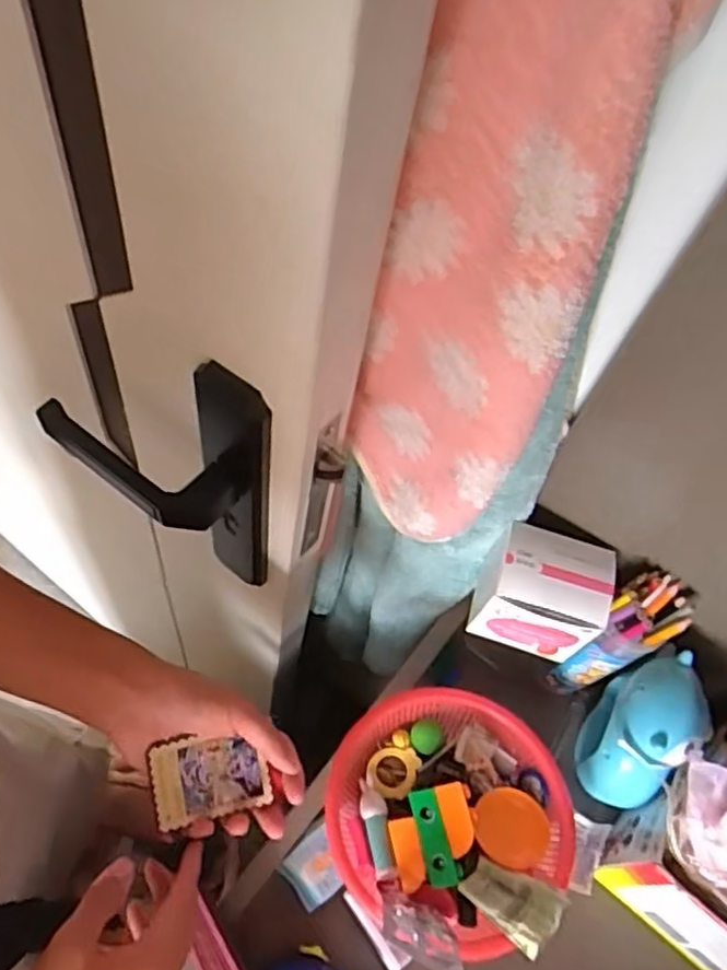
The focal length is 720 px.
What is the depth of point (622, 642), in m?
0.549
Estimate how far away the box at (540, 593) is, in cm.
55.3
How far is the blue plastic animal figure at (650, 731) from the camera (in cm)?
55.6
